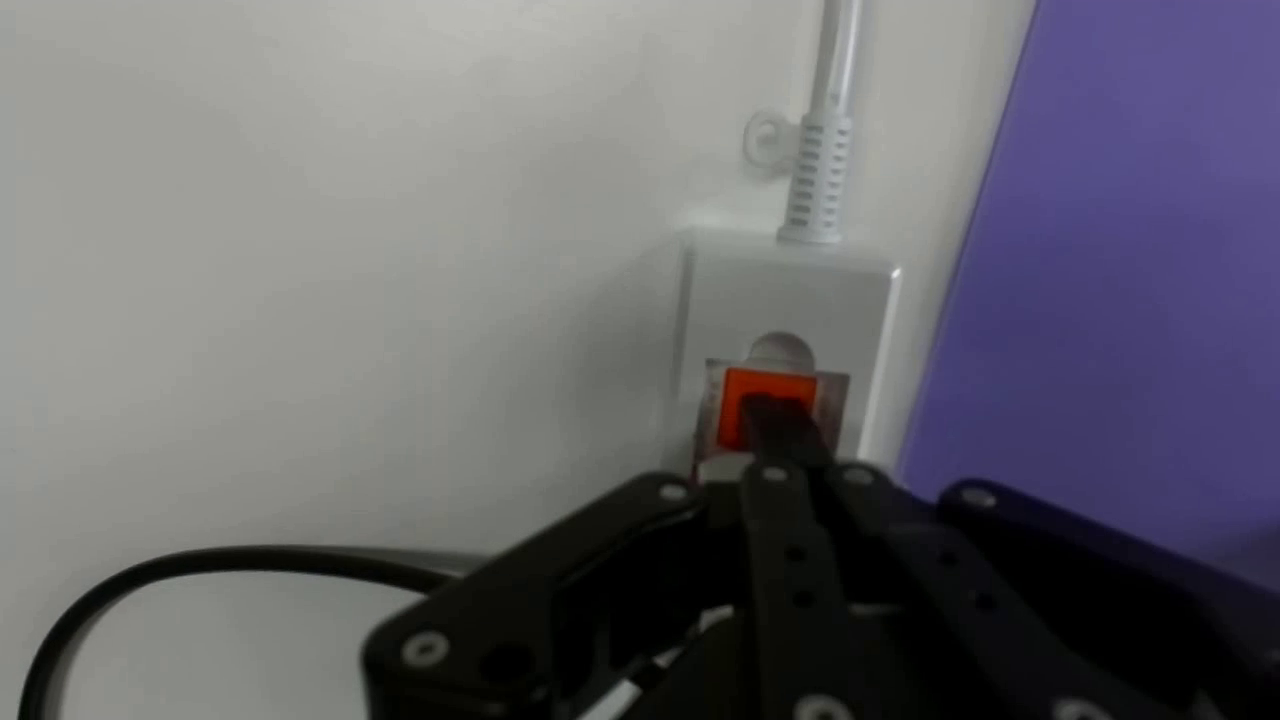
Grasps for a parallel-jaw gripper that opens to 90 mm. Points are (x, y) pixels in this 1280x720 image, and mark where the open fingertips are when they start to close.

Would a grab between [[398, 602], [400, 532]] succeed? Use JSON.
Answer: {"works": true}

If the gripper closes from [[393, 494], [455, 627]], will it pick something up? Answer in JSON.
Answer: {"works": true}

